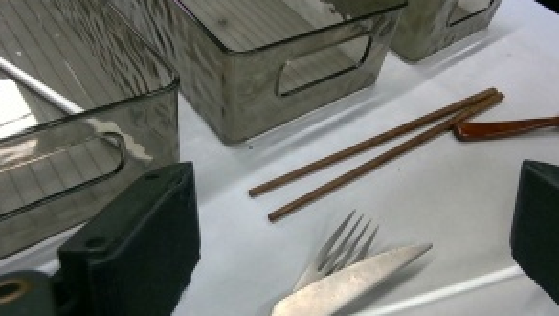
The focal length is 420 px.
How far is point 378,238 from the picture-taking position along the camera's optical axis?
0.822 feet

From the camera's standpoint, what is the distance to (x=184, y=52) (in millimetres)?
275

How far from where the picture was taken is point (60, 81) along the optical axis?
301 millimetres

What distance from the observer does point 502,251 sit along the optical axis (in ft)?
0.83

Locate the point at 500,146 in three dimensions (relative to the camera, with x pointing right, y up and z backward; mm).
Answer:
(179, 9, -319)

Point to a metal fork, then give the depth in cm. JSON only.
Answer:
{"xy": [345, 242], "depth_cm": 23.4}

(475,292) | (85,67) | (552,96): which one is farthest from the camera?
(552,96)

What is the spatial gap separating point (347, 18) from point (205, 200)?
0.654 ft

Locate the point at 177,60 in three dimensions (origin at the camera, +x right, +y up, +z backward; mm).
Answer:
(-69, 67, -290)

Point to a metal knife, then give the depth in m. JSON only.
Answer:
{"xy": [339, 295], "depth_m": 0.214}

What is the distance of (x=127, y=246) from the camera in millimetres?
68

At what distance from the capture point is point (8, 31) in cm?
32.9

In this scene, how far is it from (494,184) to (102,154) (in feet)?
0.88

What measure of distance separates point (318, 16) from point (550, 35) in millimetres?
292

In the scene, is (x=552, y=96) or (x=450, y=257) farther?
(x=552, y=96)

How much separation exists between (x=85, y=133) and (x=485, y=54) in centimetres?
37.8

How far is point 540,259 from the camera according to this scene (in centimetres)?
8.0

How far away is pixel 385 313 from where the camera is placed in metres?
0.22
